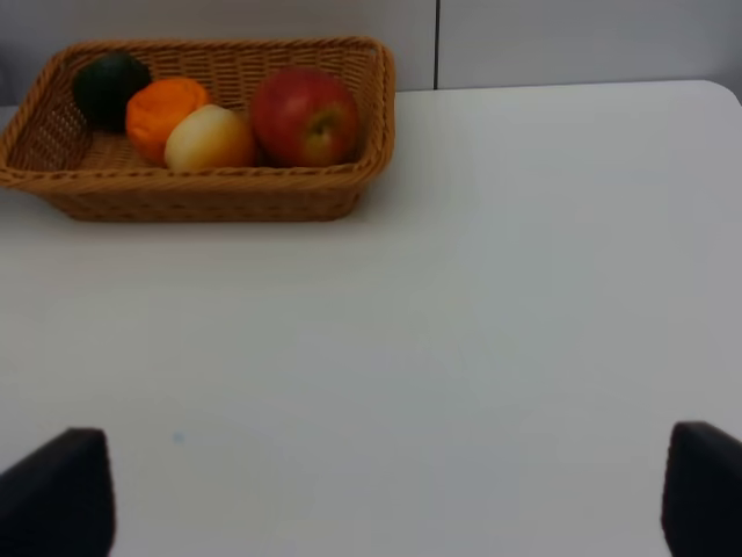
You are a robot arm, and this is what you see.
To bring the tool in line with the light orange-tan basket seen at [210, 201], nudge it left.
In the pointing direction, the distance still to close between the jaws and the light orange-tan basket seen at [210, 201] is 41.5cm.
